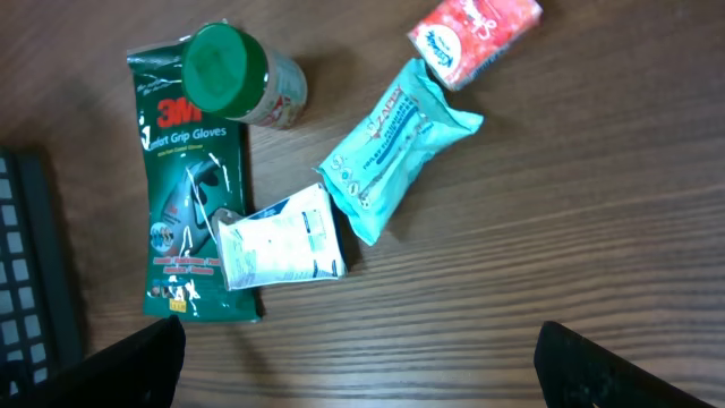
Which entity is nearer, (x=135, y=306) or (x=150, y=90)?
(x=150, y=90)

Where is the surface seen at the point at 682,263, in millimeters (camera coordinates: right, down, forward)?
(201, 38, 225)

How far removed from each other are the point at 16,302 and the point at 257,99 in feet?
1.396

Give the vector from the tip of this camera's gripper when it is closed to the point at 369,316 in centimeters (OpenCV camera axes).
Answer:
(1.0, 6.3, 21.9)

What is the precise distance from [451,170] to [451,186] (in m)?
0.012

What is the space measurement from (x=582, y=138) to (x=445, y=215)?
107mm

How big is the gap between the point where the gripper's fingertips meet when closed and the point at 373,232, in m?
0.187

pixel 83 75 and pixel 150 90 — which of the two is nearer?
pixel 150 90

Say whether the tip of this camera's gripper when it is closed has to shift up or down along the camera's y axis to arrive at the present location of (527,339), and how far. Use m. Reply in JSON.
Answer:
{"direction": "down", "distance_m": 0.064}

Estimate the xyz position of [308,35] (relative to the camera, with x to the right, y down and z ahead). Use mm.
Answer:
(-46, -152, 334)

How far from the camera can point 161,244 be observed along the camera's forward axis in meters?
0.389

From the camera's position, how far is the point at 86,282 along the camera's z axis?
486 millimetres

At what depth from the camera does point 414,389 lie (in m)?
0.299

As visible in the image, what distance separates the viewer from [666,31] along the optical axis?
226 millimetres

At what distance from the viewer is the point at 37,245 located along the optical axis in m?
0.486

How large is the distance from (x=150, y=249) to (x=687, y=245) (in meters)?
0.465

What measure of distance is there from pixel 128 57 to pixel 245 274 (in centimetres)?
27.9

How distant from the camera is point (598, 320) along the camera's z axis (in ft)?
0.802

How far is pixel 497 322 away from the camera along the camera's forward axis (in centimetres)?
27.1

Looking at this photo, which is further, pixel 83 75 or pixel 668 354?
pixel 83 75

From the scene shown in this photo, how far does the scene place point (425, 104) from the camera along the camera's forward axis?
25.1 cm

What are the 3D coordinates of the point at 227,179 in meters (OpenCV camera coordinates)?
(-0.128, -0.023, 0.357)

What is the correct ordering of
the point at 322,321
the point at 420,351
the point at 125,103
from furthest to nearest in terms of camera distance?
1. the point at 125,103
2. the point at 322,321
3. the point at 420,351

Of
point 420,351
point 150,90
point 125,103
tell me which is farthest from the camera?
point 125,103

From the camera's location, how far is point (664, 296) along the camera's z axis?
23.0cm

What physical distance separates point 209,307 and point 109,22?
0.378m

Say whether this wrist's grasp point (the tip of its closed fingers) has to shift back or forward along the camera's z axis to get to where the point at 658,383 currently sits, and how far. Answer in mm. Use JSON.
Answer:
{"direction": "back", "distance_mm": 32}
